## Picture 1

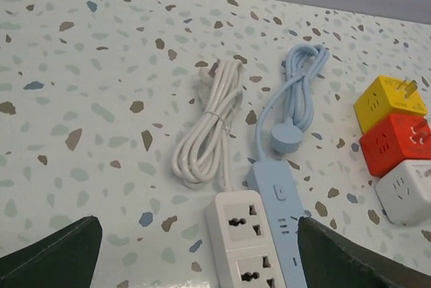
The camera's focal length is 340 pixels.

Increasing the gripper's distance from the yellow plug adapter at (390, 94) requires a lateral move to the left.
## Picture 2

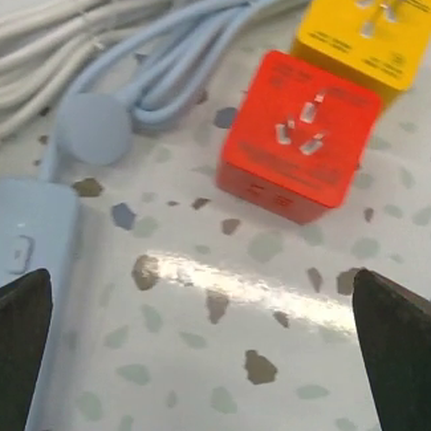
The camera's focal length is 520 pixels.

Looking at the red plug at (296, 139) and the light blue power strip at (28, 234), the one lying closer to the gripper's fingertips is the red plug.
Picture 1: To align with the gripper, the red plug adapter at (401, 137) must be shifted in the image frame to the left.
